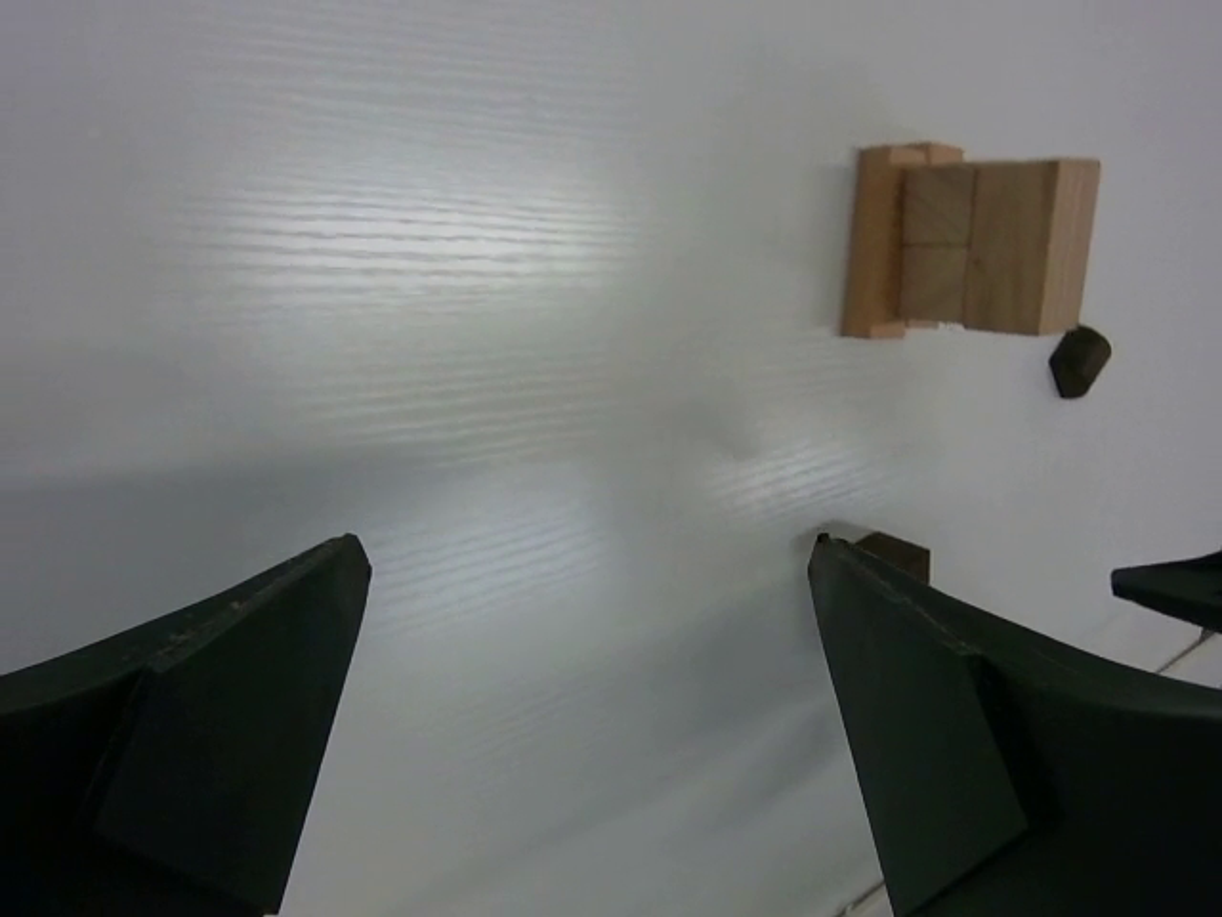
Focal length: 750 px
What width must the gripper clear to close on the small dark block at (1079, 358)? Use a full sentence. Width-wise, the small dark block at (1079, 358) comes in at 28 millimeters.
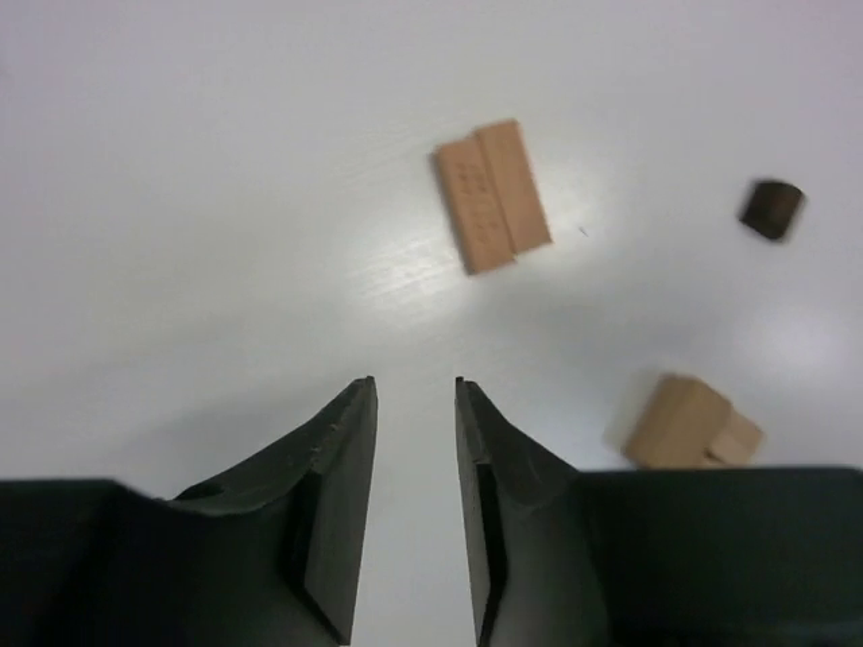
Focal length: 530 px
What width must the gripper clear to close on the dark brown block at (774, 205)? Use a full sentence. Width-wise, the dark brown block at (774, 205) comes in at 28 millimeters.
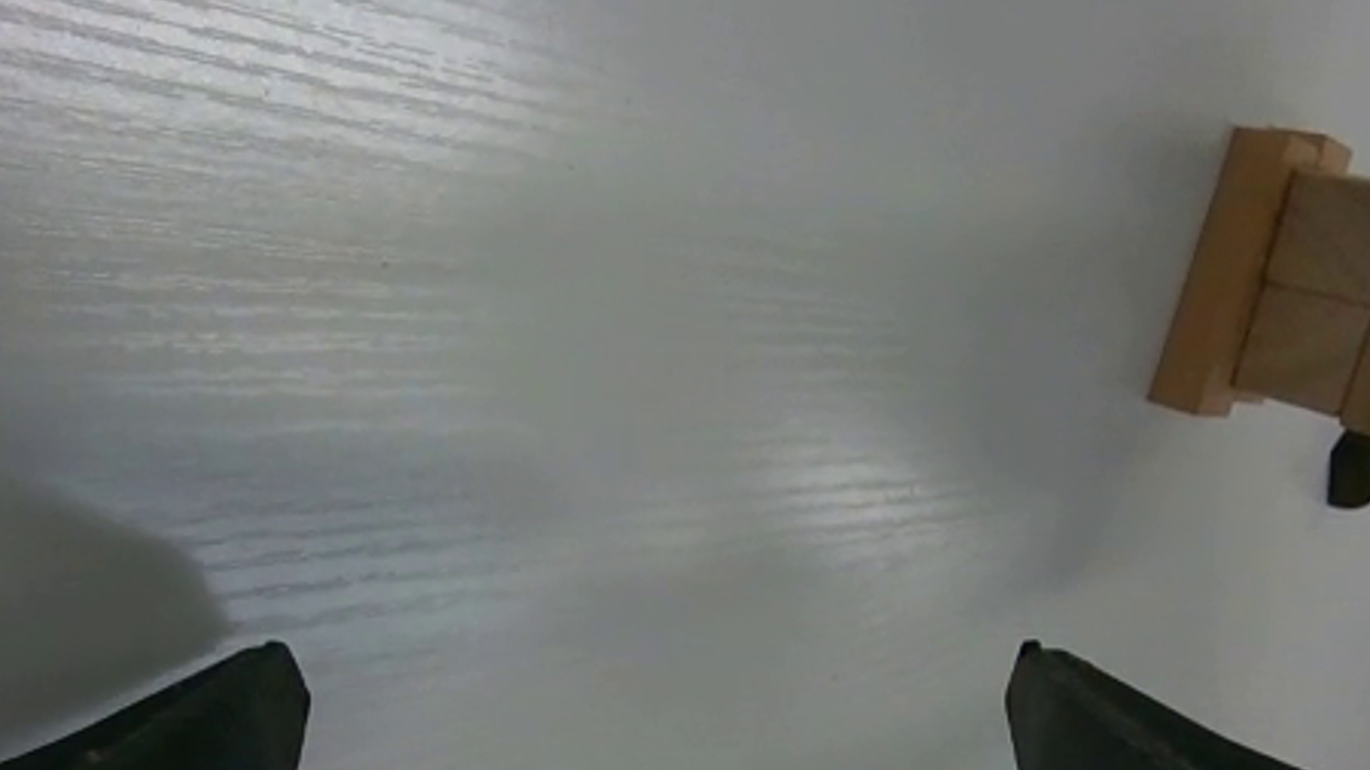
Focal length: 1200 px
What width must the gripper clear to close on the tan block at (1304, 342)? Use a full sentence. Width-wise, the tan block at (1304, 342) comes in at 28 millimeters.
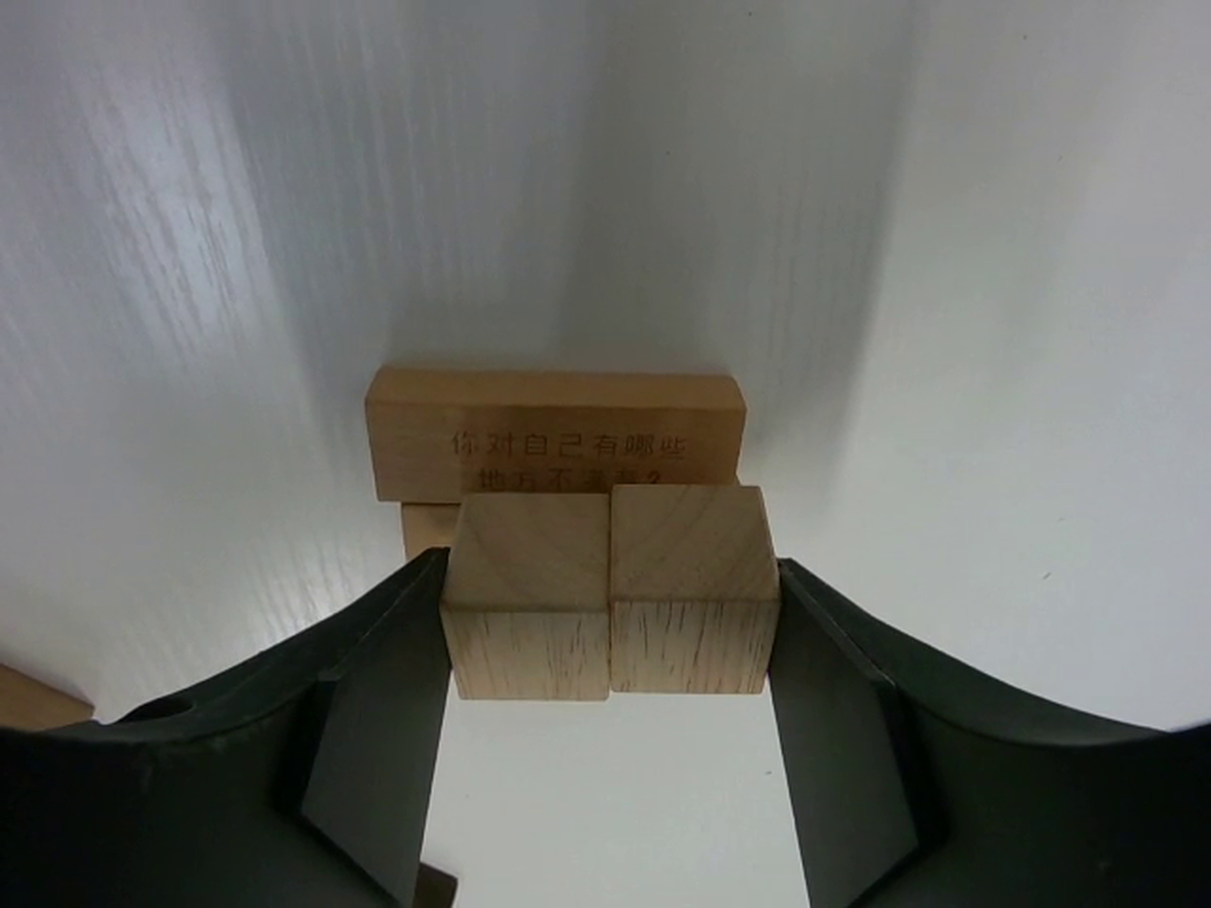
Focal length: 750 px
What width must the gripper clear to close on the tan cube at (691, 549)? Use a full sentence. Width-wise, the tan cube at (691, 549) comes in at 29 millimeters.
